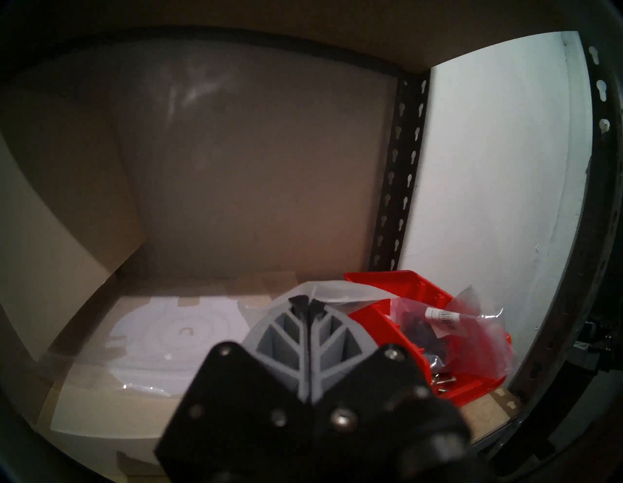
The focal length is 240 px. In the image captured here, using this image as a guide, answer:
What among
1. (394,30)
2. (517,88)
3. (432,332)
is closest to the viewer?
(432,332)

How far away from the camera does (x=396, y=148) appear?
15.21 inches

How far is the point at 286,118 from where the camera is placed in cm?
34.1

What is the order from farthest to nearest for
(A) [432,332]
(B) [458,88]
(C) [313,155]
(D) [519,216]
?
(D) [519,216] > (B) [458,88] > (C) [313,155] > (A) [432,332]

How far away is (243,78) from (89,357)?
36.2 cm

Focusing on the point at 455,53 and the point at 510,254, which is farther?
the point at 510,254

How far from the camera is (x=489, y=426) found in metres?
0.16

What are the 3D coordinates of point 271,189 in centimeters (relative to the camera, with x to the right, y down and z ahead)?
(-6.0, -8.0, 37.0)

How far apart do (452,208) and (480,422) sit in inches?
16.19

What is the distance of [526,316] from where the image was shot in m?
0.69

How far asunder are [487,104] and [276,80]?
0.43 m

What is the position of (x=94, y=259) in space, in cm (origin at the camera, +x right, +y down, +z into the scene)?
(-18.8, 1.7, 17.9)

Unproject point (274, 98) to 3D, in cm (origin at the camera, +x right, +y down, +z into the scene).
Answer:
(-5.1, -20.5, 32.7)

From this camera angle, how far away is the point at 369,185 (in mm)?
410

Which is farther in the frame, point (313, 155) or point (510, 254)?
point (510, 254)

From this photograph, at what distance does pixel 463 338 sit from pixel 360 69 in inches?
15.00

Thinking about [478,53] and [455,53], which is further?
[478,53]

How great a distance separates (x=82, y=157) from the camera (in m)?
0.18

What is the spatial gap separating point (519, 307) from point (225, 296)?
902 millimetres

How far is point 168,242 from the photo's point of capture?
13.86 inches

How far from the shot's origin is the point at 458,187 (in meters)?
0.46

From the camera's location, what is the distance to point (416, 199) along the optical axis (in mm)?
447

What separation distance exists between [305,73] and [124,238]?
0.32 m
